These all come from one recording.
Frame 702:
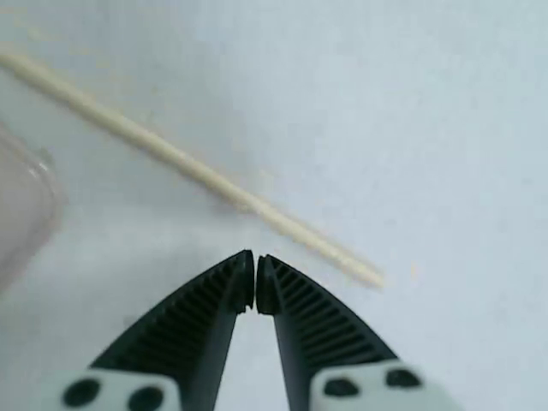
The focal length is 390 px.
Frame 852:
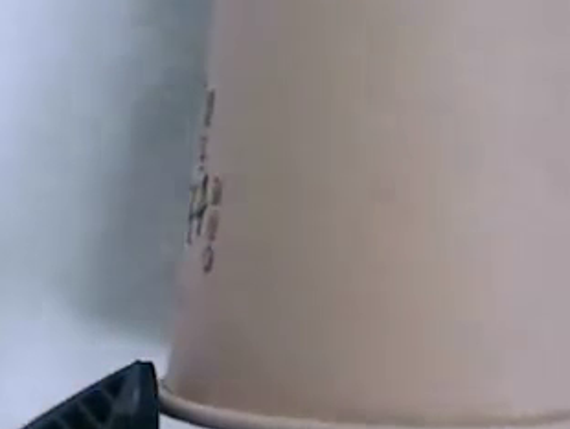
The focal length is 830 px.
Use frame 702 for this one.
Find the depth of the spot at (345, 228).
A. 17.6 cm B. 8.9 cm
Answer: A
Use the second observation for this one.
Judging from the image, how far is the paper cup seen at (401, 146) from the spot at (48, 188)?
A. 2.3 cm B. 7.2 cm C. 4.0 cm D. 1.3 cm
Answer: B
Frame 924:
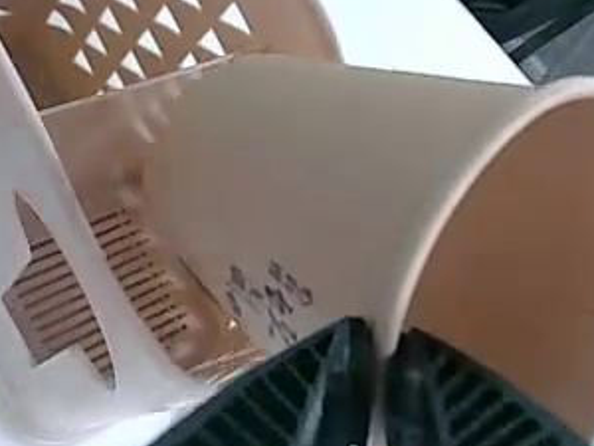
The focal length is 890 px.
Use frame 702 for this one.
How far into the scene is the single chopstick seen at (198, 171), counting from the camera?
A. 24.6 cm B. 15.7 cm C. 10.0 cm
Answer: B
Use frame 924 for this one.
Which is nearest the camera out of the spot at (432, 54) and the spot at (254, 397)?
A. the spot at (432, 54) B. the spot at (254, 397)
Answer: B
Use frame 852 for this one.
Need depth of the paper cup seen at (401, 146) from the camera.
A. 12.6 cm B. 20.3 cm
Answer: A
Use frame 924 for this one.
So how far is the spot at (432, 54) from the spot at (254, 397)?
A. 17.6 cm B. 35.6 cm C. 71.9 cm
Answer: B
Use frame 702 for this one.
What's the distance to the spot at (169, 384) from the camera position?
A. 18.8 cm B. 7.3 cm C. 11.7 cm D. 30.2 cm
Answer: B
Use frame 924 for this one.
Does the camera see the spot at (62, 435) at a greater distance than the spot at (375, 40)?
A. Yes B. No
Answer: B
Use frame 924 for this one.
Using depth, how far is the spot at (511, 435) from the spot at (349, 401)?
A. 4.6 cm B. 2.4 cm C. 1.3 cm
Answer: B
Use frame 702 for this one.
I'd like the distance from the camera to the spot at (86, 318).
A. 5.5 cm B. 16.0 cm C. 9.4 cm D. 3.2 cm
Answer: B
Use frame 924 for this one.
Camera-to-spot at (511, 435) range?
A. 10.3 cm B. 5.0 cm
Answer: A
